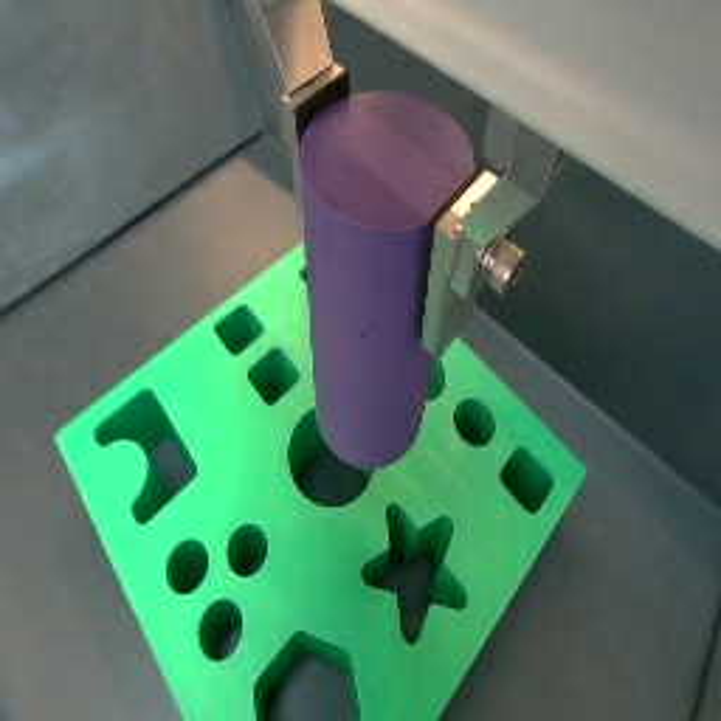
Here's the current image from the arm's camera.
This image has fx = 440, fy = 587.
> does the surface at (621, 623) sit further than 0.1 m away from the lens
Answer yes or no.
Yes
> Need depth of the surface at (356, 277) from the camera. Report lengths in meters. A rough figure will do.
0.12 m
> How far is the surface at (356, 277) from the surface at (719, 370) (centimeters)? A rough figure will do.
28 cm
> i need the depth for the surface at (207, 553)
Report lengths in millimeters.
243 mm
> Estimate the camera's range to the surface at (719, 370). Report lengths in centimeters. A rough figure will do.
28 cm
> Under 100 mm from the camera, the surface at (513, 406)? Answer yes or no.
No
